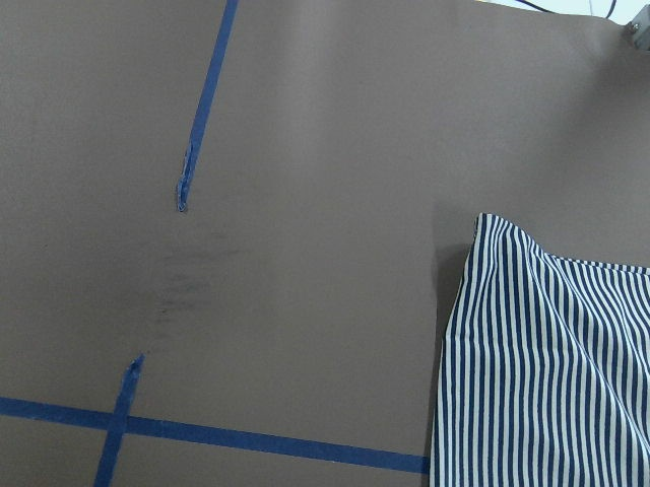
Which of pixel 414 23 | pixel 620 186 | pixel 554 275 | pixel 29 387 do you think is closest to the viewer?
pixel 29 387

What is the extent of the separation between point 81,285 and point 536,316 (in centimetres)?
30.9

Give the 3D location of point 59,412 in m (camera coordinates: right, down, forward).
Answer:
(-0.162, 0.101, 0.287)

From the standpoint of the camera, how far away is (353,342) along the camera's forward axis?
0.32m

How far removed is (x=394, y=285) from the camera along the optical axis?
33.5 cm

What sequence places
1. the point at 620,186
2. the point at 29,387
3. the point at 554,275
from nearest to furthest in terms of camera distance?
1. the point at 29,387
2. the point at 554,275
3. the point at 620,186

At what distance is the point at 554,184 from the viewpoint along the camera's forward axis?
37.8 centimetres

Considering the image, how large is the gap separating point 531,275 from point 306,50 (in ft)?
0.84

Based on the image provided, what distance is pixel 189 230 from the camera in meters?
0.34

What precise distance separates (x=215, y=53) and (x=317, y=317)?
237 millimetres

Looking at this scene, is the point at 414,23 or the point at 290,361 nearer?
the point at 290,361

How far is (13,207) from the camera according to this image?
13.01 inches

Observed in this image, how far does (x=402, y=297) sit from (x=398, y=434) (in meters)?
0.09

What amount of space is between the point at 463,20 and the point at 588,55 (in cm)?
11.8

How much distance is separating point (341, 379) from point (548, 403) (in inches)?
5.43

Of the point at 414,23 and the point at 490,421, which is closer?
the point at 490,421

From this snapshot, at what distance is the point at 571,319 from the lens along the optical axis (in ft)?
1.10

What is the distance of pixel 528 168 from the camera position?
0.38 meters

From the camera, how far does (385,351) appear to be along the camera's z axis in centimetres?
31.8

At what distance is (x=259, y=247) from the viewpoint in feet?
1.10

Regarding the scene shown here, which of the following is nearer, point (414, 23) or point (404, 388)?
point (404, 388)

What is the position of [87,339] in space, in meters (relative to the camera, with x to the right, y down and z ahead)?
(-0.153, 0.060, 0.304)

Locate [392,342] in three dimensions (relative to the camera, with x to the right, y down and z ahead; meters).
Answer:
(0.045, 0.065, 0.320)
